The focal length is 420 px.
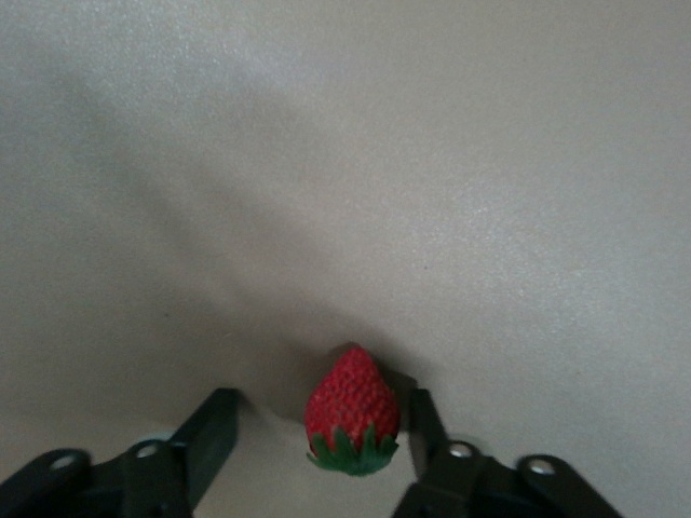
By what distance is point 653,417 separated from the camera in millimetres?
154

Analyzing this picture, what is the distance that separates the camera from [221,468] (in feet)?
0.476

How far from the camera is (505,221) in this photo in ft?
0.452

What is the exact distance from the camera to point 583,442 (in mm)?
154

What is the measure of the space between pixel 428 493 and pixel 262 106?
0.369 ft

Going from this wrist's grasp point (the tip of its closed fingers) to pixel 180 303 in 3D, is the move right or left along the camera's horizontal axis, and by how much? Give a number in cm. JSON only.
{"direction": "left", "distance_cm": 4.4}

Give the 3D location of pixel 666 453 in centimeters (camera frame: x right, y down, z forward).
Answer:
(12.0, 7.2, 15.6)

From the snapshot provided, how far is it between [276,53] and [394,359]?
0.105 metres

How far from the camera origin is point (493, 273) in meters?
0.141

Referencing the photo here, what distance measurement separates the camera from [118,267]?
131mm

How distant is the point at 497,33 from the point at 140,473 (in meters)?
0.157

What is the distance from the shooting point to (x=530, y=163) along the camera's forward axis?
13.5cm

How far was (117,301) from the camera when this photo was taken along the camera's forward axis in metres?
0.133

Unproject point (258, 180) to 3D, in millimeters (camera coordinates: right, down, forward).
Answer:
(-28, -26, 130)

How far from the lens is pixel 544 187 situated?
0.448 feet

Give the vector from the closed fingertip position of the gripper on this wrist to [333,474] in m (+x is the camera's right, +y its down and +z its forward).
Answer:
(0.005, 0.013, -0.016)

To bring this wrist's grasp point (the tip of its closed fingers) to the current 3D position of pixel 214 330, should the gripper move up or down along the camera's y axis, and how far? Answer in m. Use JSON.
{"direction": "up", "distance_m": 0.040}

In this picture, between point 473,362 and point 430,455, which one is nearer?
point 430,455

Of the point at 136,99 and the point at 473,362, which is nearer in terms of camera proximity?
the point at 136,99

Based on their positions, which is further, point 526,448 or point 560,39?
point 526,448

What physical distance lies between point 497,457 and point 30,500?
0.141 metres

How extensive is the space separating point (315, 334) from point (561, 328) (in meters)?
0.086

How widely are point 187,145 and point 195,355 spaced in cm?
6.8

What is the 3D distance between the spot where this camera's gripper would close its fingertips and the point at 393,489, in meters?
0.036

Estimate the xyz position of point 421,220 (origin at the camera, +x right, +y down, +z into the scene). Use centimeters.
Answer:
(2.4, -1.4, 13.6)
